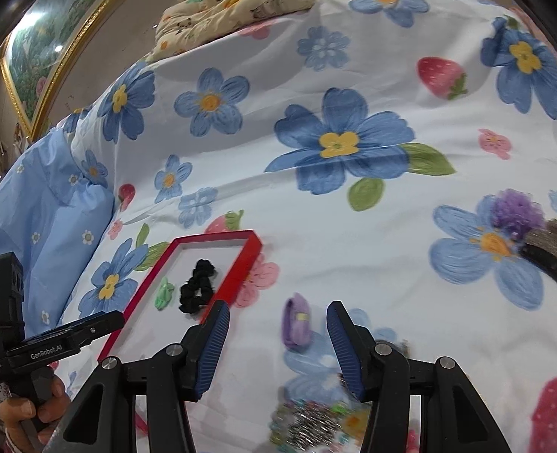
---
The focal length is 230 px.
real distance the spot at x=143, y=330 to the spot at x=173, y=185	37.4 centimeters
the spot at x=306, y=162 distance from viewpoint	40.7 centimeters
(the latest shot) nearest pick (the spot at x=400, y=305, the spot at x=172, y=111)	The spot at x=400, y=305
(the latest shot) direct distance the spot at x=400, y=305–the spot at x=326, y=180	22.6 centimeters
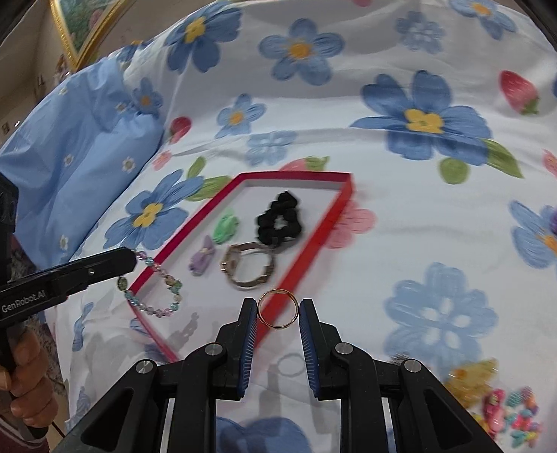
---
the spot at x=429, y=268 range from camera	18.3 centimeters
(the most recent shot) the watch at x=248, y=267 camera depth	26.2 centimeters
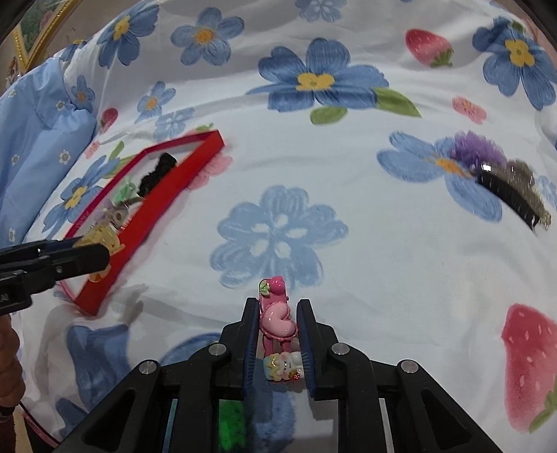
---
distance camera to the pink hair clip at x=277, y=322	11.1 centimeters
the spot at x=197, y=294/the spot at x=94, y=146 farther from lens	The spot at x=94, y=146
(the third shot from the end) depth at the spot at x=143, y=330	29.6 centimeters
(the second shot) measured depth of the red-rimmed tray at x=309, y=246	22.3 centimeters
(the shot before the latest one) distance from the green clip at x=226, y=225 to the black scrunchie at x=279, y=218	8.4 centimeters
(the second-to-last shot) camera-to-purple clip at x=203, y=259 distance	28.3 centimeters
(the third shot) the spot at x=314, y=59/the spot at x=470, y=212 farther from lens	The spot at x=314, y=59
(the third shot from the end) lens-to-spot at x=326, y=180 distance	35.2 centimeters
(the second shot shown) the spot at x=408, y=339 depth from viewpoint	14.9 centimeters
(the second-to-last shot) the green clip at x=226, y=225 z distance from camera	32.5 centimeters
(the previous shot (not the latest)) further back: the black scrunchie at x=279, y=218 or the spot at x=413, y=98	The spot at x=413, y=98
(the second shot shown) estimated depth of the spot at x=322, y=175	31.2 centimeters
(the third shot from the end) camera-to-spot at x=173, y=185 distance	54.9 centimeters
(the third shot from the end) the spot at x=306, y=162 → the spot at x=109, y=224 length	72.4 centimeters
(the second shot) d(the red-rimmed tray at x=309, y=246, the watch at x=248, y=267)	8.0 centimeters
